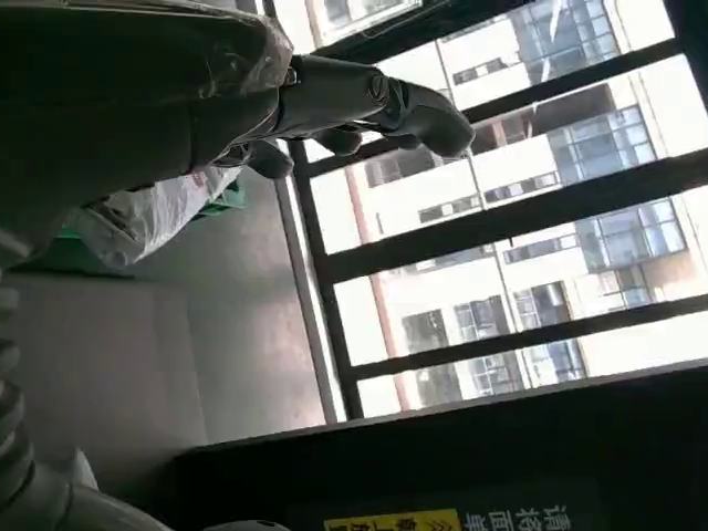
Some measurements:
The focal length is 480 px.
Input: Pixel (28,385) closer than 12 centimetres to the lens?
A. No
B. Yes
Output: A
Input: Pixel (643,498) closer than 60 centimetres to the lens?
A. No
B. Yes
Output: B
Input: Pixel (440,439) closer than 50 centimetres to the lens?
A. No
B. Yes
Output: B
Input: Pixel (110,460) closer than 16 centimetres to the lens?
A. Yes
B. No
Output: B
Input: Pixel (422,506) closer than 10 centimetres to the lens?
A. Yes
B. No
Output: B
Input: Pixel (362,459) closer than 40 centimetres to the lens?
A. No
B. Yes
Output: B
